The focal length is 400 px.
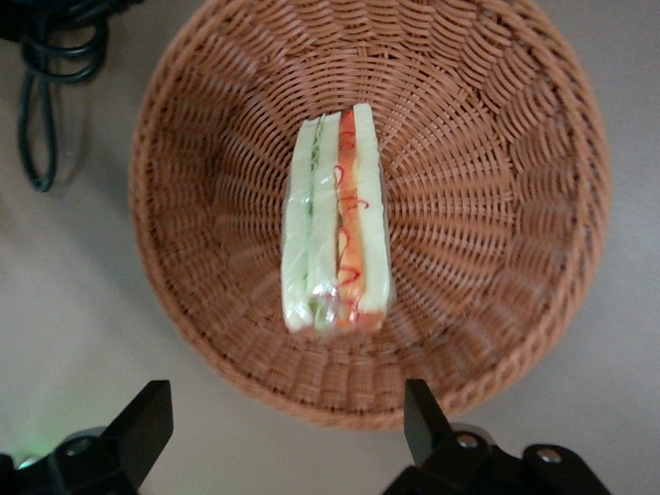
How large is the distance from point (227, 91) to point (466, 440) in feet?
0.85

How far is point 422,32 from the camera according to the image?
0.796 feet

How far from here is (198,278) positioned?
294 mm

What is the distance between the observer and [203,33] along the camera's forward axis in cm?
24.2

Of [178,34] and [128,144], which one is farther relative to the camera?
[128,144]

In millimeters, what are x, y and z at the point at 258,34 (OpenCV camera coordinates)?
(-48, -140, 255)

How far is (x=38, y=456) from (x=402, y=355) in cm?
42.4

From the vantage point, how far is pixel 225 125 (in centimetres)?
29.0

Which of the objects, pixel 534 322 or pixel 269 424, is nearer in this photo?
pixel 534 322

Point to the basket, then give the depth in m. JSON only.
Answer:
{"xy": [495, 206], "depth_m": 0.255}

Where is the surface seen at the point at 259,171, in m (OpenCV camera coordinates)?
(-0.052, -0.058, 0.284)

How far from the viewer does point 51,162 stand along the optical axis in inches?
13.52

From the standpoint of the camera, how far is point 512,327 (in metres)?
0.24

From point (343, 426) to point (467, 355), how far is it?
0.09m

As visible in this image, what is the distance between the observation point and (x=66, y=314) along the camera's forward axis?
385 millimetres

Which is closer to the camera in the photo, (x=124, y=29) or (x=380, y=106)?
(x=380, y=106)

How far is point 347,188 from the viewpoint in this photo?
0.20m

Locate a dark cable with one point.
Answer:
(40,93)

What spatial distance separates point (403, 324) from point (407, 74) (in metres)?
0.17

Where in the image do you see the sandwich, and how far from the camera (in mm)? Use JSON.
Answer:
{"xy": [337, 222], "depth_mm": 188}
